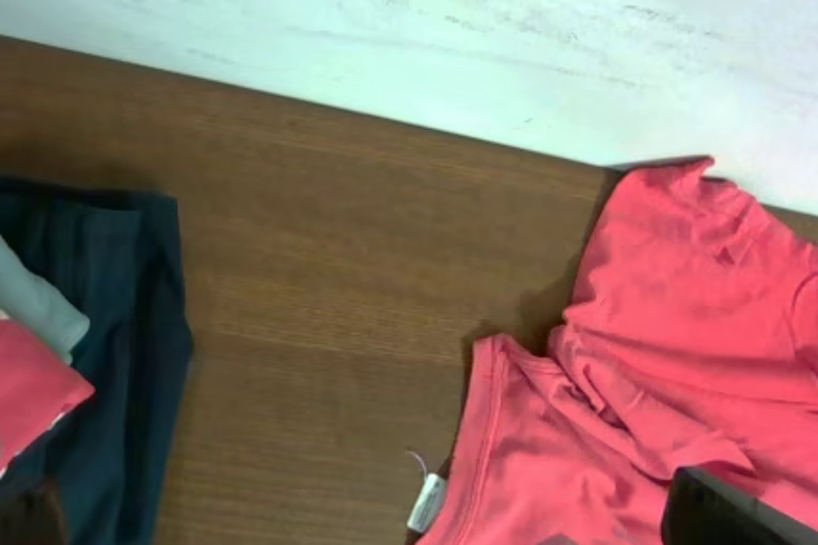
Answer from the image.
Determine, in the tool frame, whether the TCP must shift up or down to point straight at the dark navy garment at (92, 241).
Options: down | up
down
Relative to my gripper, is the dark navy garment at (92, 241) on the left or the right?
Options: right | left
left
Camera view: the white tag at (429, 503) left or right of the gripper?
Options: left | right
right
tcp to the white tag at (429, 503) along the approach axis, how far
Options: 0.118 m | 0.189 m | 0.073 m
0.189 m
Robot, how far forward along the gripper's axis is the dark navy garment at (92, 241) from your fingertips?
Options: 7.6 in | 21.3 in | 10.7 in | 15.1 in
7.6 in
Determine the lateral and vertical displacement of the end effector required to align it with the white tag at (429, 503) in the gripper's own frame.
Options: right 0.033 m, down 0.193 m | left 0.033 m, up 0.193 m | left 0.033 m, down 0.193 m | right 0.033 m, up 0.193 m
right 0.033 m, down 0.193 m
